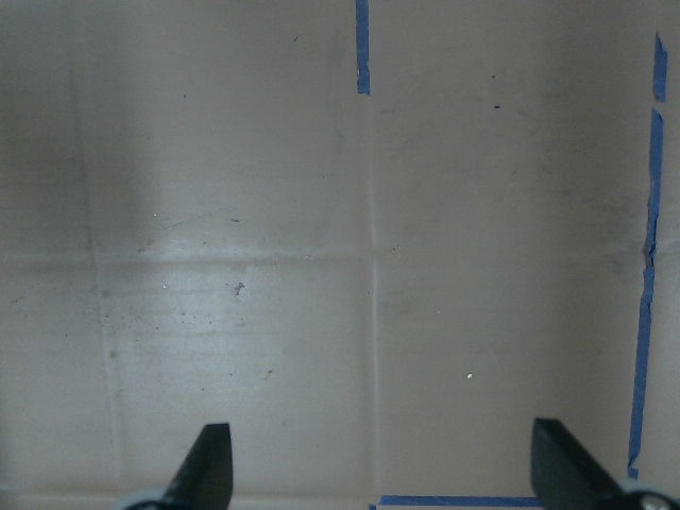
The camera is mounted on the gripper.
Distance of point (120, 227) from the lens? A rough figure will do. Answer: Approx. 17 in
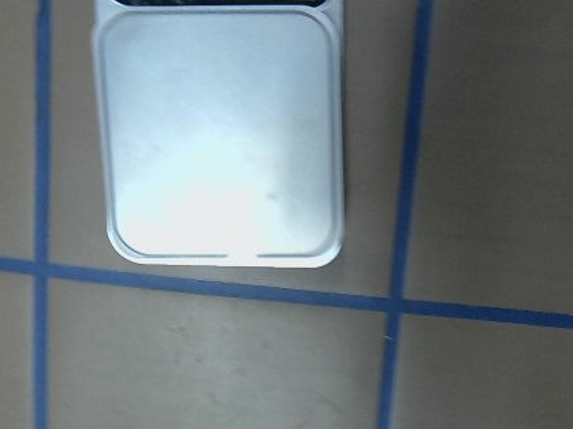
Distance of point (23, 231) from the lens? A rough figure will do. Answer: Approx. 17 in
